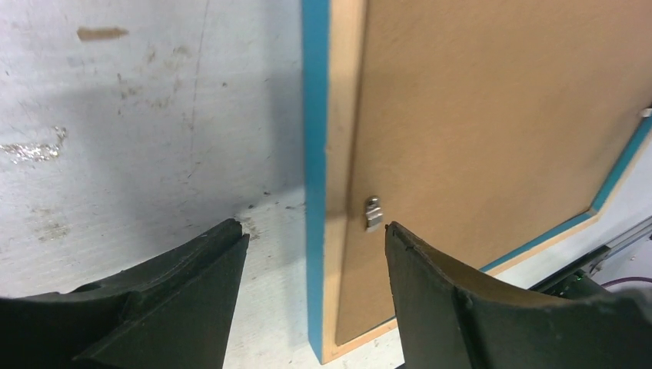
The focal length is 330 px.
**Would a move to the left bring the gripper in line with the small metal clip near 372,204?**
no

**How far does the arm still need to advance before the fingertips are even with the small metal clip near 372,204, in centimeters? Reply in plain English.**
Looks like 1.6 cm.

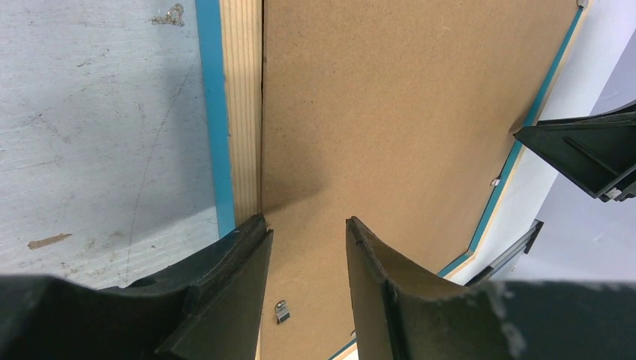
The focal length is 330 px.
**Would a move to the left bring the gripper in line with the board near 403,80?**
no

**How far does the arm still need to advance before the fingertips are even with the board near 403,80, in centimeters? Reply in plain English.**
Looks like 6.7 cm.

